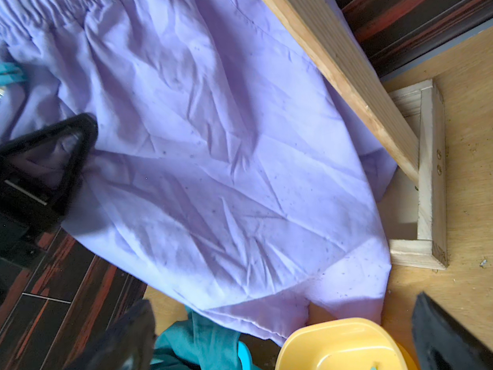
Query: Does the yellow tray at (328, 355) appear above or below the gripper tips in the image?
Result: Below.
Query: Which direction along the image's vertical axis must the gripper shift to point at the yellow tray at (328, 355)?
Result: Down.
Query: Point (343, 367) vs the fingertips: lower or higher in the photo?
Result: Lower.
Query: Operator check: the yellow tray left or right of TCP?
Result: Right.
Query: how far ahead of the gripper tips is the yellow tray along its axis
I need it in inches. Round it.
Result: ~5 inches.
